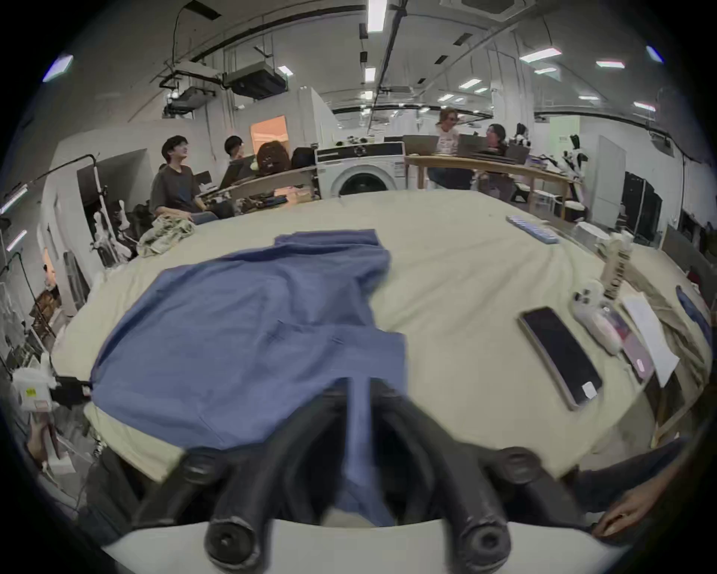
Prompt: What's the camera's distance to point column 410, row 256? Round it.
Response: 15 inches

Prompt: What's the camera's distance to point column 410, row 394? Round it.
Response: 7 inches

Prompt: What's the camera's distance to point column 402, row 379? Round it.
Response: 7 inches

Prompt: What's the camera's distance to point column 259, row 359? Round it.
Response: 9 inches

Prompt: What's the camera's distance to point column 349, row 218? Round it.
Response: 25 inches

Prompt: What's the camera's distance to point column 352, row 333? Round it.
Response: 9 inches

